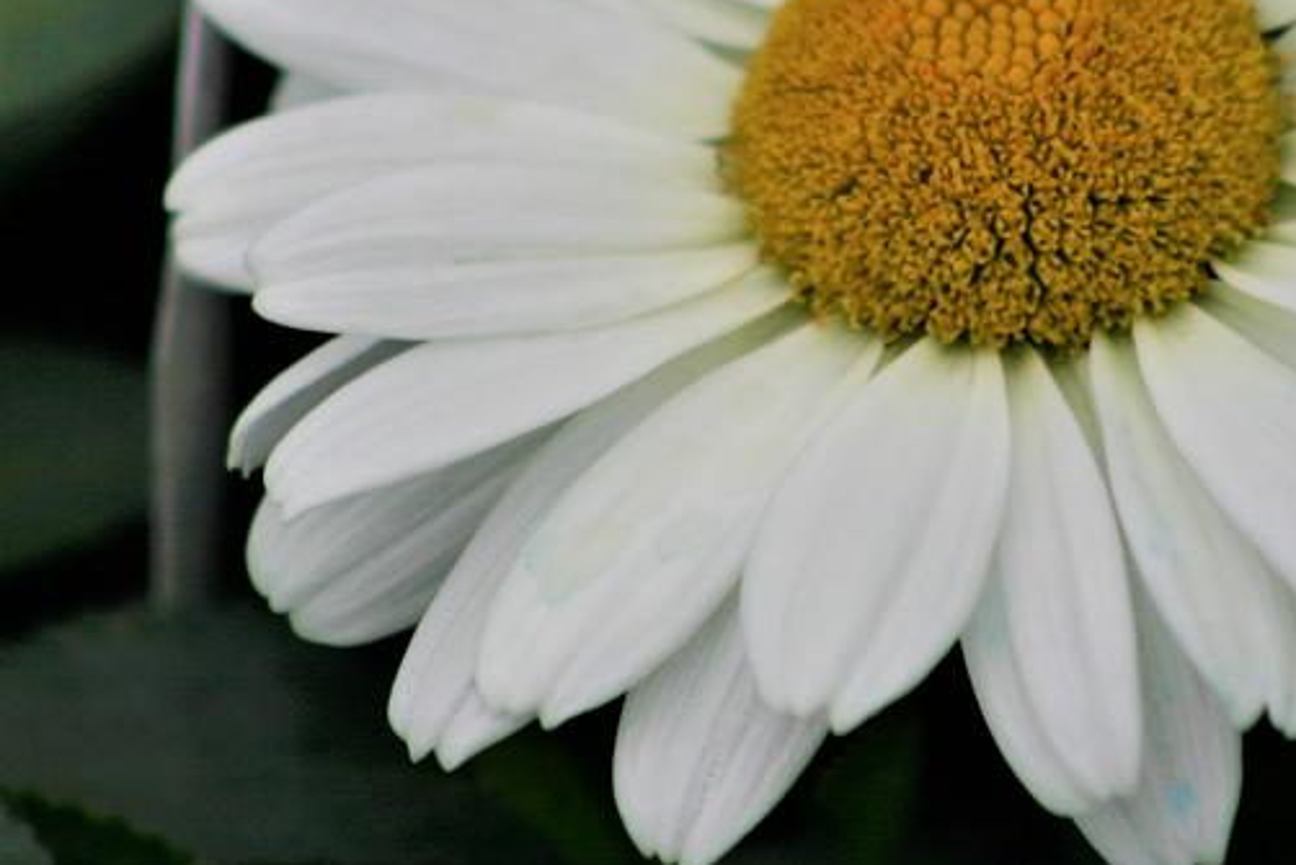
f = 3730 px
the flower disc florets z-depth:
190 millimetres.
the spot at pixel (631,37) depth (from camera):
203 millimetres.
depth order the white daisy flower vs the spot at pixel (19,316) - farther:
The spot at pixel (19,316).
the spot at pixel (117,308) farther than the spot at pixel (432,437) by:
57 millimetres.
